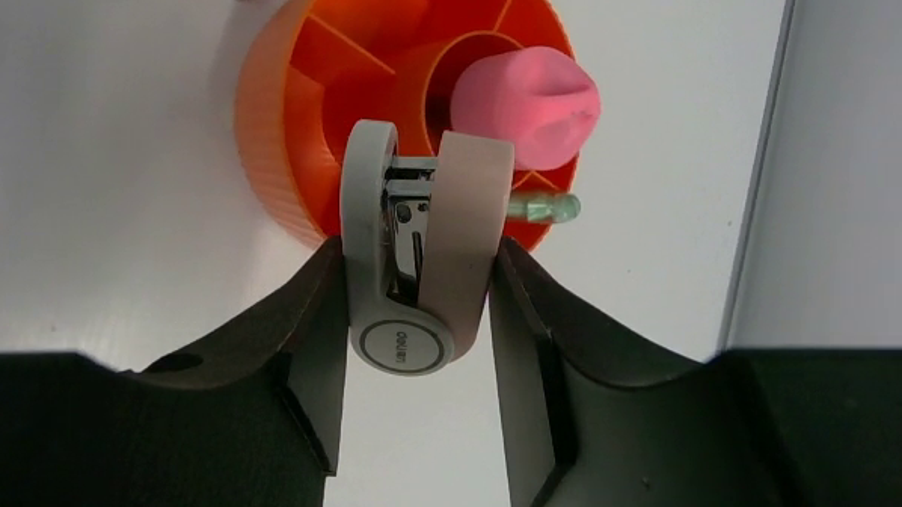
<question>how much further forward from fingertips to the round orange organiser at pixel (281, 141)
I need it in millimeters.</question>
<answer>65 millimeters</answer>
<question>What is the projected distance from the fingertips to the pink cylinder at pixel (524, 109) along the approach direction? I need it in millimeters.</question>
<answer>58 millimeters</answer>
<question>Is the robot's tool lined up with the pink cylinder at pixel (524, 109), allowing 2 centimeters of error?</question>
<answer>no</answer>
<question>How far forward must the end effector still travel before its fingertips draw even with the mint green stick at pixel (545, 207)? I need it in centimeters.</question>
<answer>8.0 centimeters</answer>
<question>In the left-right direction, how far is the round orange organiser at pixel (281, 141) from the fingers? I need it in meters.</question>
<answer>left: 0.049 meters</answer>
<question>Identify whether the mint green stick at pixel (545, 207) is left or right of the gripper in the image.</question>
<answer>right</answer>
